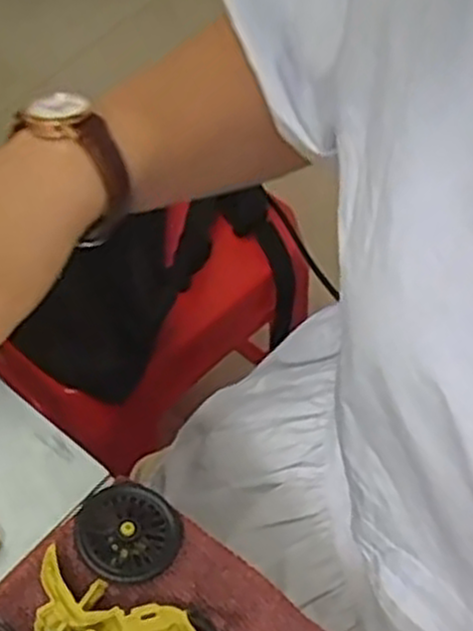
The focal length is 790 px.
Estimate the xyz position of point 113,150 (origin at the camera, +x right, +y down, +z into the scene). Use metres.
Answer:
(-0.049, -0.062, 0.312)

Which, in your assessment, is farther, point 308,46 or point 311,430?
point 311,430

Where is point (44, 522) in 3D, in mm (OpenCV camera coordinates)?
(-75, 81, 295)

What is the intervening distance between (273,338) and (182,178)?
457 millimetres

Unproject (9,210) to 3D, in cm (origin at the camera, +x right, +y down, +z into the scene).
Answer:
(-8.0, -3.6, 27.8)

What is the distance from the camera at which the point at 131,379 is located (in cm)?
65.4

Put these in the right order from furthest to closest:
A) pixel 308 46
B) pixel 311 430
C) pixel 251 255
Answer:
1. pixel 251 255
2. pixel 311 430
3. pixel 308 46

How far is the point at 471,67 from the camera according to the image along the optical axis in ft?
0.711

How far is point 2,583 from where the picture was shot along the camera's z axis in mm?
278

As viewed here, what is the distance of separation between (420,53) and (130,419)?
55.2 cm

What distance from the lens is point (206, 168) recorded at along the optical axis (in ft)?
1.190

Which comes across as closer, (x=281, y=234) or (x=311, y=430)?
(x=311, y=430)

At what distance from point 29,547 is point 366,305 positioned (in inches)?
5.98

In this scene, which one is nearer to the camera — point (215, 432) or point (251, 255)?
point (215, 432)

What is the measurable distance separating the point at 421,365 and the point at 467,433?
0.078ft

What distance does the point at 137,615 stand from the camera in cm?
26.3

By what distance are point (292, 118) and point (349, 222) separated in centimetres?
8.7

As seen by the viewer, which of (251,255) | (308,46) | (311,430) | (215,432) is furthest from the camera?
(251,255)

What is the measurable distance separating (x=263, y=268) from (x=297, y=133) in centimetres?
42.4

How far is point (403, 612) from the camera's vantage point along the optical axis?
0.321m

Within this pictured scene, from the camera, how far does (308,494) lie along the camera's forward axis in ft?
1.269

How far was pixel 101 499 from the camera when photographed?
284 millimetres

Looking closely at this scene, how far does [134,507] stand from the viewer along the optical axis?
28.4 cm
